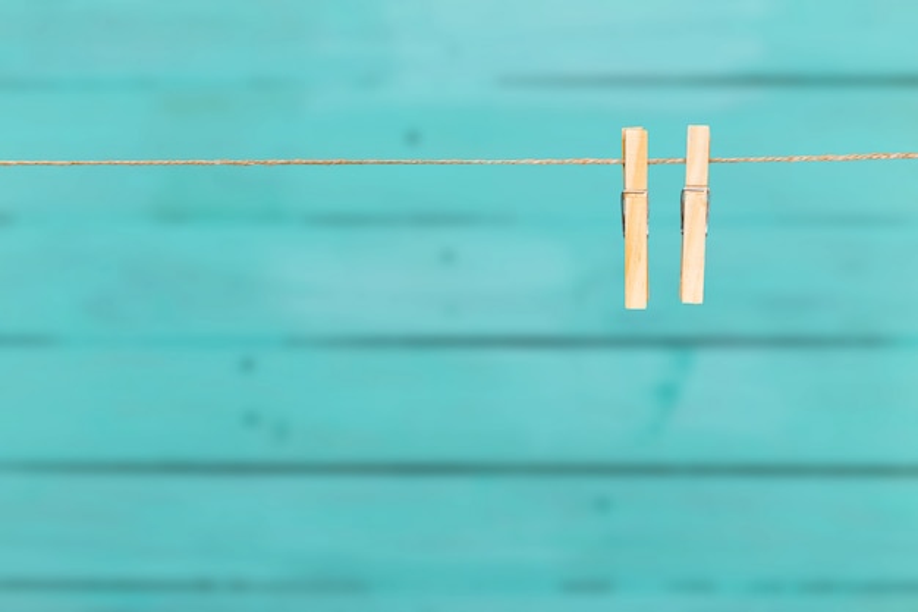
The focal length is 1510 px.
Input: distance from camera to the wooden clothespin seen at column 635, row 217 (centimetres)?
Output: It's 60 centimetres away.
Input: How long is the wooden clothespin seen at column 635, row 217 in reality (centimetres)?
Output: around 7 centimetres
